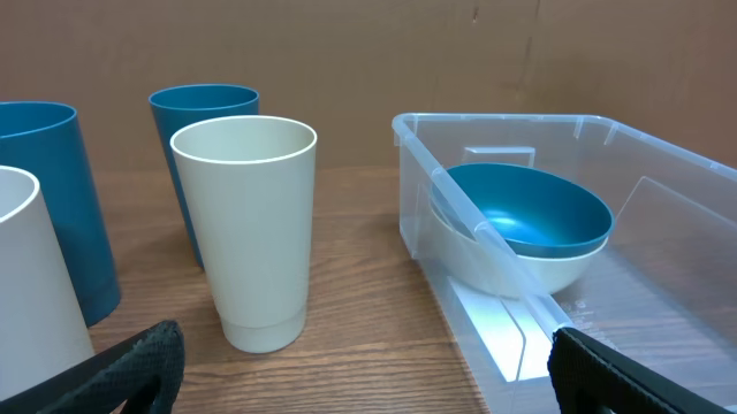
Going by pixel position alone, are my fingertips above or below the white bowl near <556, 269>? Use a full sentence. In the photo, the fingertips are below the white bowl near <556, 269>.
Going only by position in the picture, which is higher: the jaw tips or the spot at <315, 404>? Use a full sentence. The jaw tips are higher in the picture.
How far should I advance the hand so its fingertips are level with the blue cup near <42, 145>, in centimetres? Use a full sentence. The approach-axis offset between the TCP and the blue cup near <42, 145> is 15.4 cm.
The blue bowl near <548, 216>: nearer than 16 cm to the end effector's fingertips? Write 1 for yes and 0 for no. 0
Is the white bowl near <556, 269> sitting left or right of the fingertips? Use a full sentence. Aligning the TCP with the white bowl near <556, 269> requires a shift to the right.
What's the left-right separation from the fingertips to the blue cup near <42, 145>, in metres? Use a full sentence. In the left-right direction, the blue cup near <42, 145> is displaced from the claw by 0.205 m to the left.
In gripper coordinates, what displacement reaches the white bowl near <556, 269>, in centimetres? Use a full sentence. In the end effector's frame, the offset from the fingertips to the white bowl near <556, 269> is 15.2 cm to the right, 10.6 cm down and 18.0 cm forward.
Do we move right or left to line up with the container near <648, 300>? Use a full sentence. The lateral correction needed for the container near <648, 300> is to the right.
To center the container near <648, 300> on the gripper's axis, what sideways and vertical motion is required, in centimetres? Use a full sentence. The sideways and vertical offset from the gripper's axis to the container near <648, 300> is 27.7 cm to the right and 17.2 cm down.
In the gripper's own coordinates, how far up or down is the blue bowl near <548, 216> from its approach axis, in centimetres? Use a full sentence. The TCP, moving up or down in gripper coordinates to center on the blue bowl near <548, 216>, needs to go 11.6 cm down.
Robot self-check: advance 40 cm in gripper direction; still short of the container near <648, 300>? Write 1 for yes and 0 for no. 0
